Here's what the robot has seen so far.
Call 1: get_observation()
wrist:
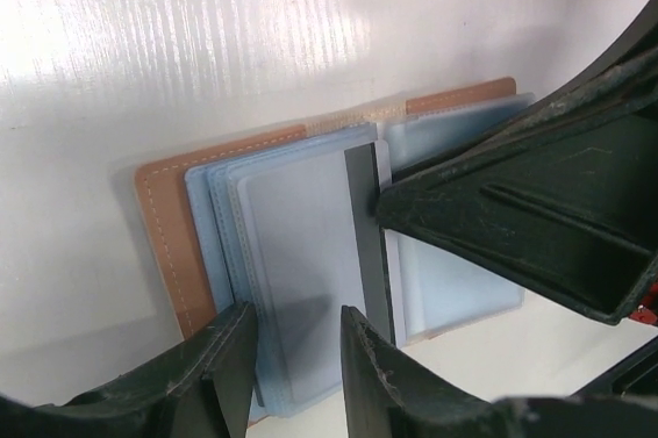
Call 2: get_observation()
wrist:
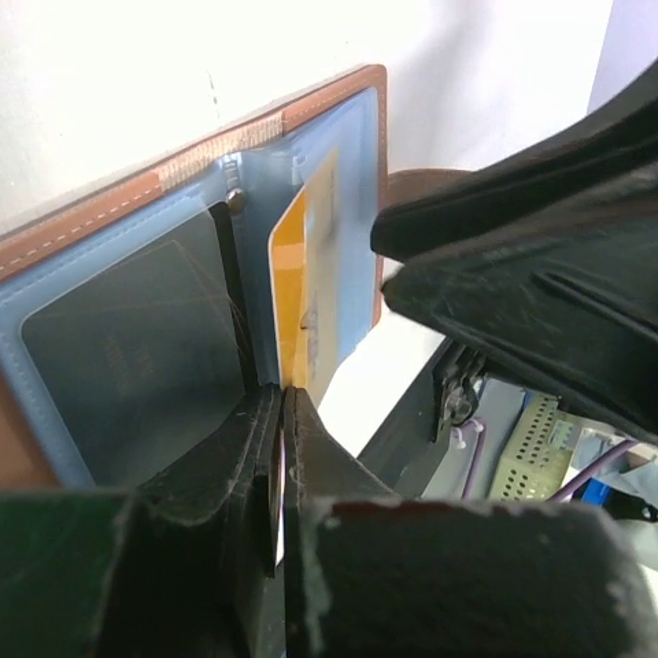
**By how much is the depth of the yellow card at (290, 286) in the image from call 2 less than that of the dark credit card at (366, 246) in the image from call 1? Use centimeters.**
2.6cm

